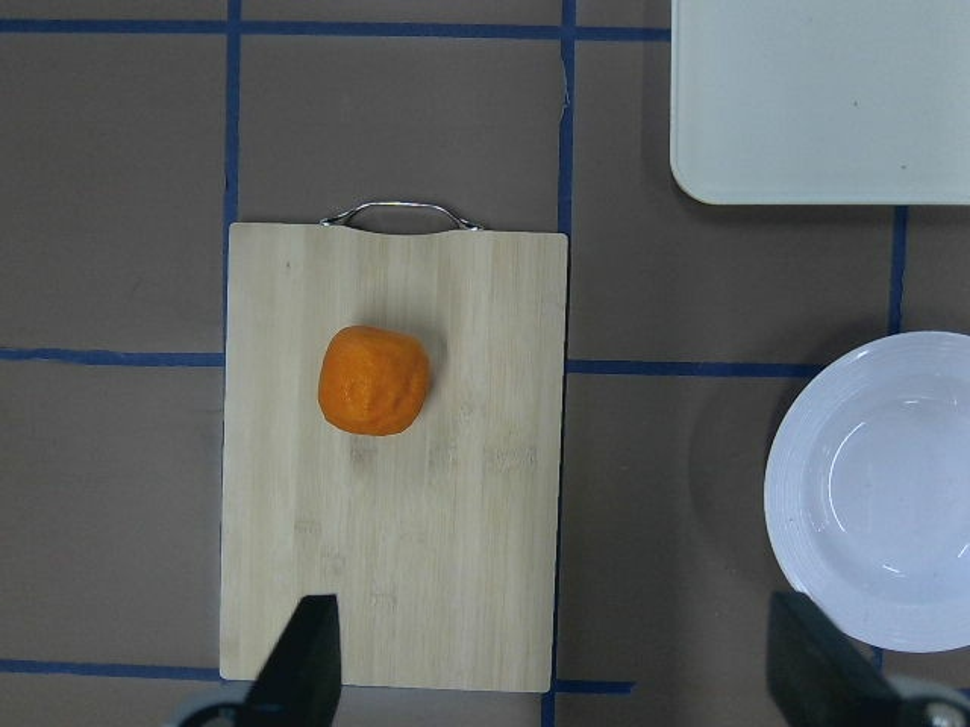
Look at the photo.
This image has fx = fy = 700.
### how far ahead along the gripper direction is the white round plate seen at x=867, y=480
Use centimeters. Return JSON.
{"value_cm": 34.8}

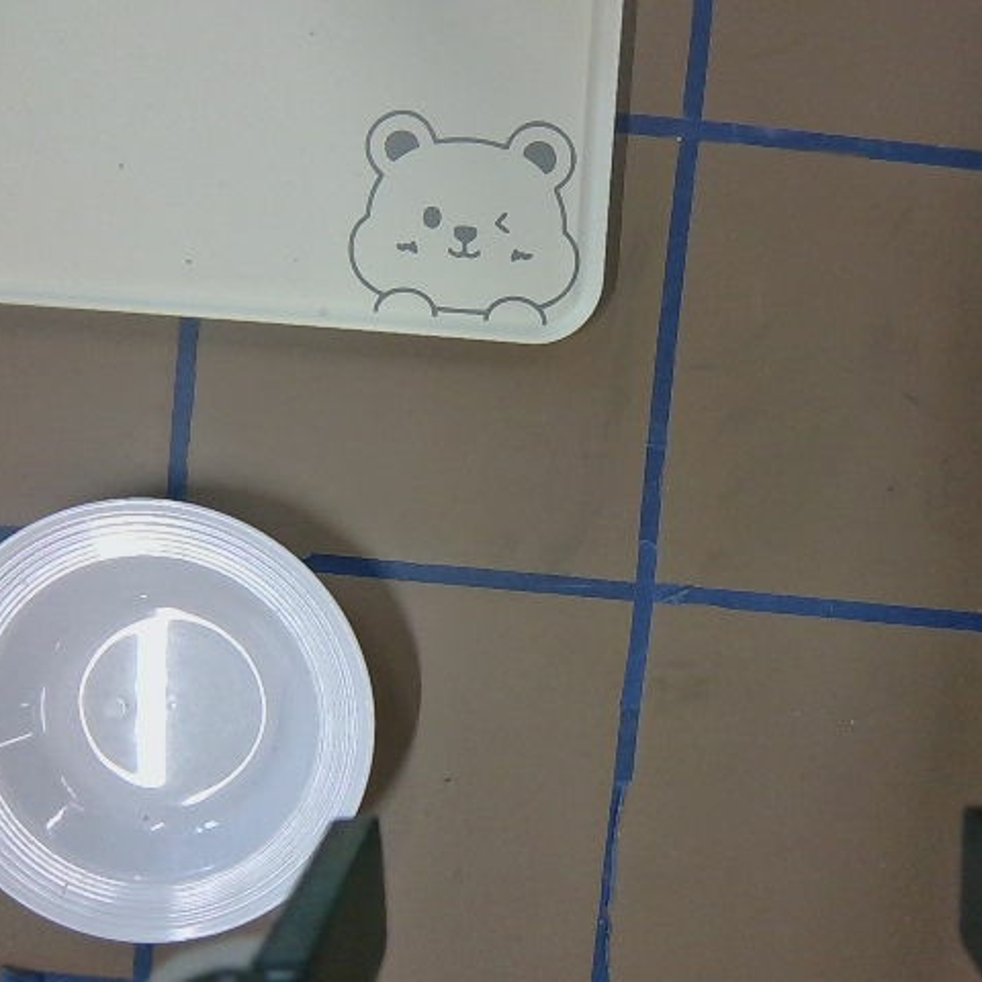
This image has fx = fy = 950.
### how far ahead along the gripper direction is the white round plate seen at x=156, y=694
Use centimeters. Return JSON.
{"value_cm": 32.7}

